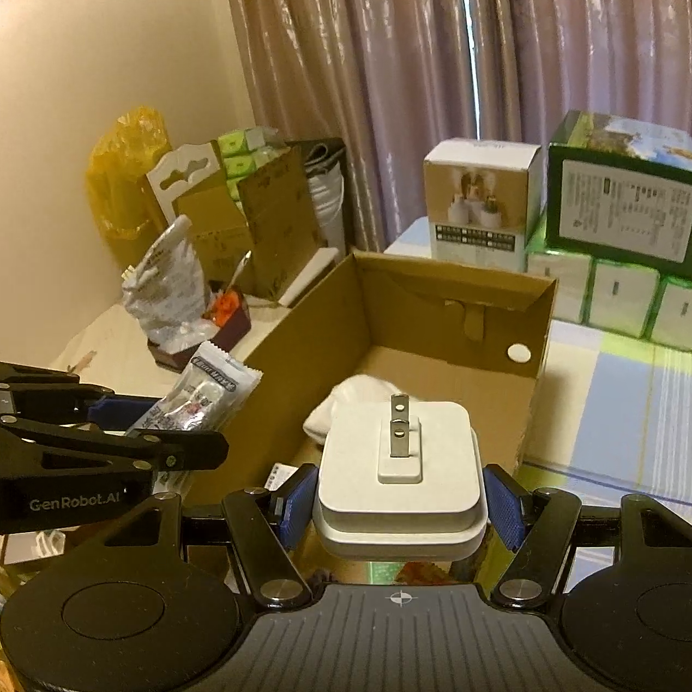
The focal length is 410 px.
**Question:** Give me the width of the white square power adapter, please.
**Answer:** Roughly 0.050 m

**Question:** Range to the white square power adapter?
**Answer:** Roughly 0.119 m

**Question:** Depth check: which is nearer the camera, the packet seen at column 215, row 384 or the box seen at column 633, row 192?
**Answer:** The packet

